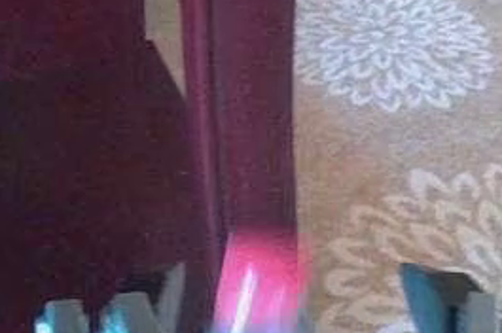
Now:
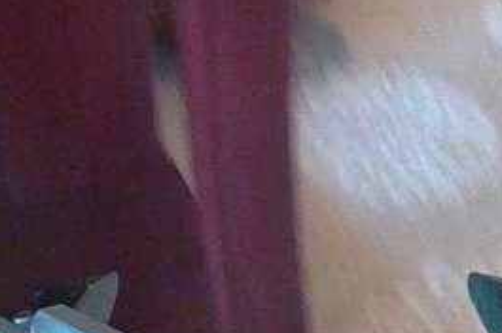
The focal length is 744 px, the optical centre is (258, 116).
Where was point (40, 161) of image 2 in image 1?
[20, 47]
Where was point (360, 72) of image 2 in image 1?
out of view
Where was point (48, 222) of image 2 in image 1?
[27, 110]
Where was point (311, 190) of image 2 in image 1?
[299, 93]
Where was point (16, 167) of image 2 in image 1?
out of view
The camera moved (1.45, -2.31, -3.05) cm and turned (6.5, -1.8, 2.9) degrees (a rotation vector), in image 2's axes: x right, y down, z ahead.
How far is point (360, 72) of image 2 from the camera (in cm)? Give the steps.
Match in image 1: out of view, so can't triangulate
Depth by eye ≈ 123.2 cm
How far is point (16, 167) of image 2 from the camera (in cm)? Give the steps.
Match in image 1: out of view, so can't triangulate
Depth by eye ≈ 82.8 cm
